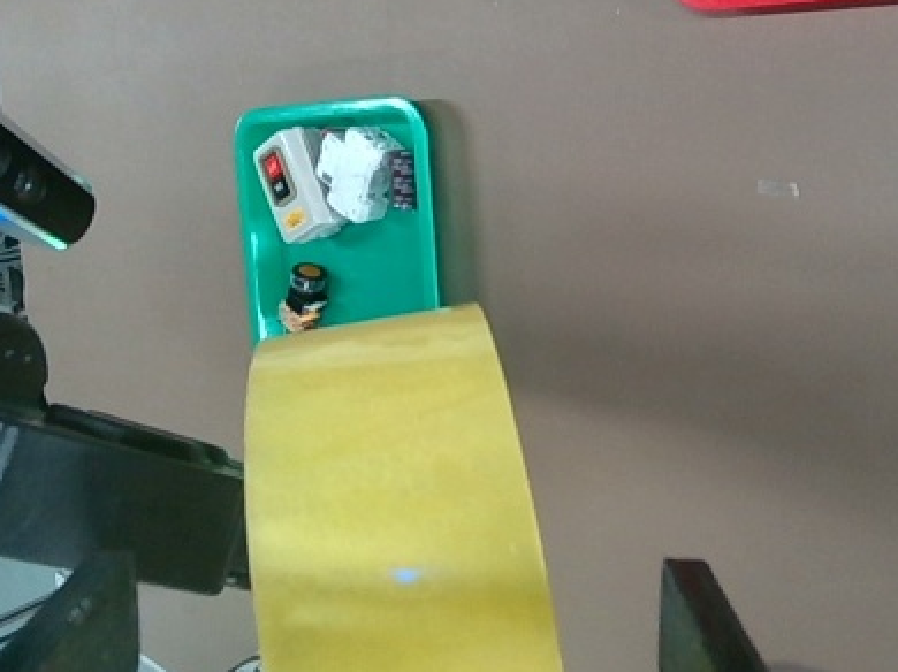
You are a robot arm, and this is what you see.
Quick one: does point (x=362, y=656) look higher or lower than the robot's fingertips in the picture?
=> Lower.
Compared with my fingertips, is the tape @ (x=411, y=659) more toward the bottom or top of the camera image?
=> Bottom.
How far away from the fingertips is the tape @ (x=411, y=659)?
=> 1.7 centimetres.
